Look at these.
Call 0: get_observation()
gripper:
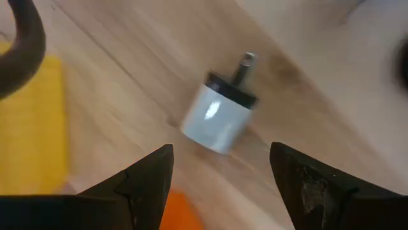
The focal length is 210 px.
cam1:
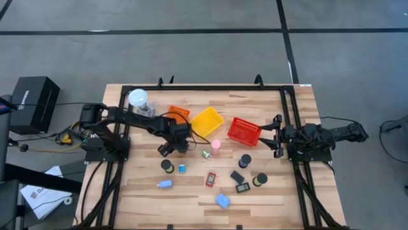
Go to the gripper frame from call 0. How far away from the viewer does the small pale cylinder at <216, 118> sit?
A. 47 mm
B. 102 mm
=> B
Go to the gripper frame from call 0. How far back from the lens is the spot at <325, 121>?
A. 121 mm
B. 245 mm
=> A
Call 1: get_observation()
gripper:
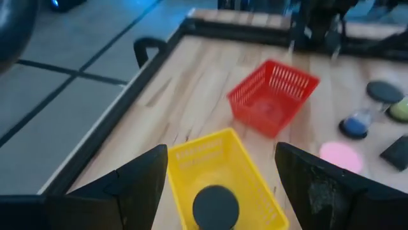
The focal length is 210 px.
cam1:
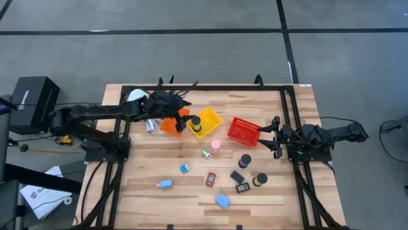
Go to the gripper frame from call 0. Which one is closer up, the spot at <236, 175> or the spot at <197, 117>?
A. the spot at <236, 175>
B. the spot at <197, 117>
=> B
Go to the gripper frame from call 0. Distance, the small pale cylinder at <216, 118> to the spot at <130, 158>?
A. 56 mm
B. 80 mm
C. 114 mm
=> B
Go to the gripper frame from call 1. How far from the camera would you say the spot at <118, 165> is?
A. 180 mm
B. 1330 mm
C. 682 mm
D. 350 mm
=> D
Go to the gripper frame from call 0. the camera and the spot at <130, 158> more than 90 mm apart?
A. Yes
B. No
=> A
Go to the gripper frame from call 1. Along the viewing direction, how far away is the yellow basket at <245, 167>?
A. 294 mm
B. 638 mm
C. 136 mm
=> A
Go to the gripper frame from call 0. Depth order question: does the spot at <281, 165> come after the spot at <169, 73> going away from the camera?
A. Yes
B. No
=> B
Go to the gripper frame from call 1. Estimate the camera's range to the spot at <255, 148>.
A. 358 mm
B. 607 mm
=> A
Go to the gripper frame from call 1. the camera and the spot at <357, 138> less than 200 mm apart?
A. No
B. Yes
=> A
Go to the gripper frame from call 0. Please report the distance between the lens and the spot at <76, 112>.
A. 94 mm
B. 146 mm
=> B
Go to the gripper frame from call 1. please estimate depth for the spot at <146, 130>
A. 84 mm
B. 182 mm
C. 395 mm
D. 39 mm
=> C
